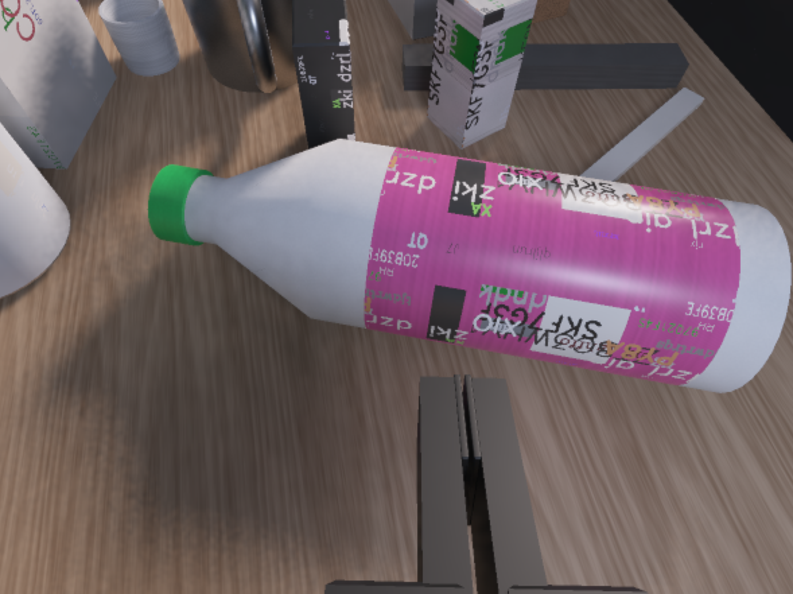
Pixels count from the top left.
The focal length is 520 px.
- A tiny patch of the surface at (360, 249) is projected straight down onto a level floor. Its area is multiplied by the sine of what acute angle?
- 46 deg
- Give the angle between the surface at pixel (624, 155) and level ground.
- 0 deg
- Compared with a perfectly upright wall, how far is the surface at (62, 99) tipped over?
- 0 deg
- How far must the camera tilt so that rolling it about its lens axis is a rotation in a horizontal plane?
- 30 deg
